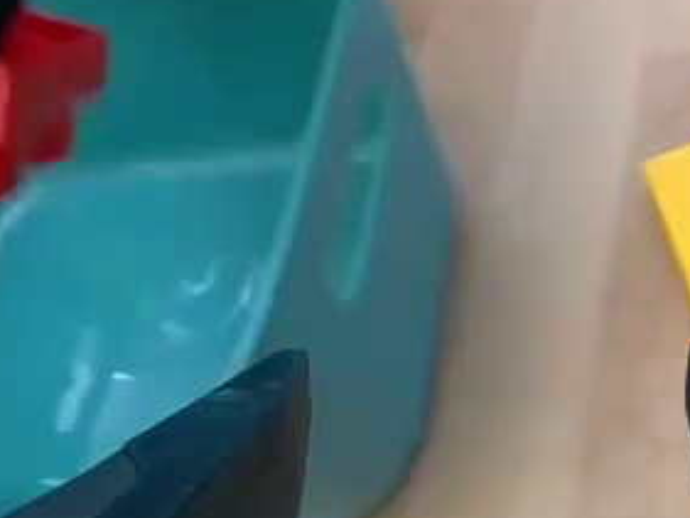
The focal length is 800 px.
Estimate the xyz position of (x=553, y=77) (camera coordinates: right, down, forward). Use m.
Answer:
(0.079, -0.068, 0.294)

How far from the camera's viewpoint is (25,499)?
0.308 m

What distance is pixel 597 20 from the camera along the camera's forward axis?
0.972 ft

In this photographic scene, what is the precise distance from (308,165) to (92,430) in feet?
0.638

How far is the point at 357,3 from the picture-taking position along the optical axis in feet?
0.591

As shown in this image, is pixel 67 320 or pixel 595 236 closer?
pixel 595 236

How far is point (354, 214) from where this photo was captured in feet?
0.640

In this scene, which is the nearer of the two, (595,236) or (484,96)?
(595,236)

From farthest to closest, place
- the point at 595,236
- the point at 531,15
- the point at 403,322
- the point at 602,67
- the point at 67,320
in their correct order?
the point at 67,320 > the point at 531,15 > the point at 602,67 > the point at 595,236 > the point at 403,322

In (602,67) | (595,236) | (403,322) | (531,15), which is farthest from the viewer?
(531,15)

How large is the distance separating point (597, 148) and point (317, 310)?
143 millimetres

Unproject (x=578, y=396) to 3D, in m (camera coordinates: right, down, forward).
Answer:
(0.071, 0.041, 0.235)

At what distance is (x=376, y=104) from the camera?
0.668 ft

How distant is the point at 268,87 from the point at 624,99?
0.131m

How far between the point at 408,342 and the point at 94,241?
0.185m

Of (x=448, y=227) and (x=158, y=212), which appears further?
(x=158, y=212)

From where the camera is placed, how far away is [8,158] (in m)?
0.188

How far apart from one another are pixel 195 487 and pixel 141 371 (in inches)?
10.06

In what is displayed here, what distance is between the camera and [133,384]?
1.031 feet

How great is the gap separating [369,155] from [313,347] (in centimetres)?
5.6

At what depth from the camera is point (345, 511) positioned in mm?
221

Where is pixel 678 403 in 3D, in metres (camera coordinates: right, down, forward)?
(0.096, 0.042, 0.221)

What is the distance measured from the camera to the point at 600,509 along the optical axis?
21.7 cm
